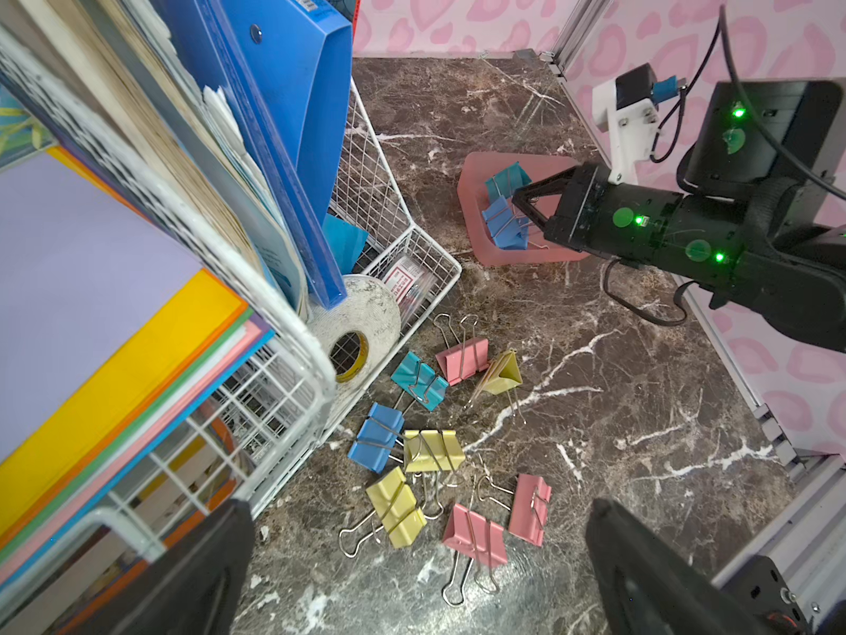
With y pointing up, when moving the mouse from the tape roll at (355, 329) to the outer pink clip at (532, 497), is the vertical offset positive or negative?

negative

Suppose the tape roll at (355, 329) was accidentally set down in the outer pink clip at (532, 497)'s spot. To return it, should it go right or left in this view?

left

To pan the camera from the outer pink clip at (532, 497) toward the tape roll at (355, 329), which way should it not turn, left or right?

right

